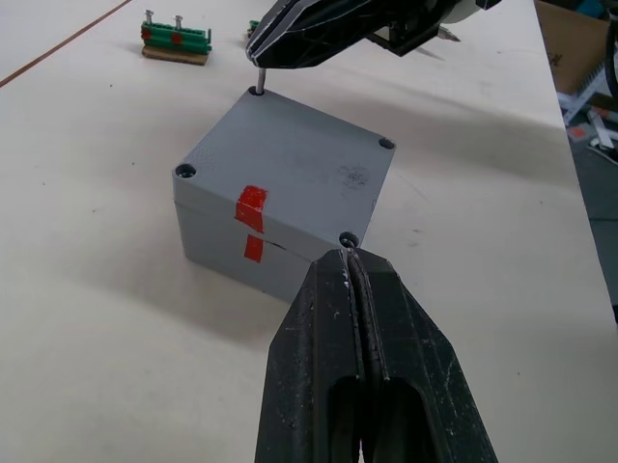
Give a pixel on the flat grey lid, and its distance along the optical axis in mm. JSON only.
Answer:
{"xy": [290, 165], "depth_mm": 156}

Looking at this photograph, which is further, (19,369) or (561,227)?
(561,227)

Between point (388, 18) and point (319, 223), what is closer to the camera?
point (319, 223)

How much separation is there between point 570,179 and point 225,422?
29.6 cm

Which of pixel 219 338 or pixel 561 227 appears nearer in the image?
pixel 219 338

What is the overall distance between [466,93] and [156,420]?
13.27 inches

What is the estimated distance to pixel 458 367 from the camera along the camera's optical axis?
0.202 ft

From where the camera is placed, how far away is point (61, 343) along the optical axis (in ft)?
0.489

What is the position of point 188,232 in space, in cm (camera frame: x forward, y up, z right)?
(16.4, -0.1, -5.2)

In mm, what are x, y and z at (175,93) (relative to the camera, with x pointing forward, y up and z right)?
(252, 92, -90)

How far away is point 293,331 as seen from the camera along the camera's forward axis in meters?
0.069

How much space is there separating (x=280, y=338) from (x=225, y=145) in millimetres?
107

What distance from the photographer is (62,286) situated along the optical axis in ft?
0.531

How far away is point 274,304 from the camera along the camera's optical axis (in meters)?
0.177

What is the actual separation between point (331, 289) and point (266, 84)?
23.9 centimetres

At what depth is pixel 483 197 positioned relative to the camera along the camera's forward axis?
25.4 cm

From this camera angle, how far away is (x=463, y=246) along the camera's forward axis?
0.224 metres

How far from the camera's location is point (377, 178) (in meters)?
0.162

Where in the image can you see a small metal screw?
[259, 77]
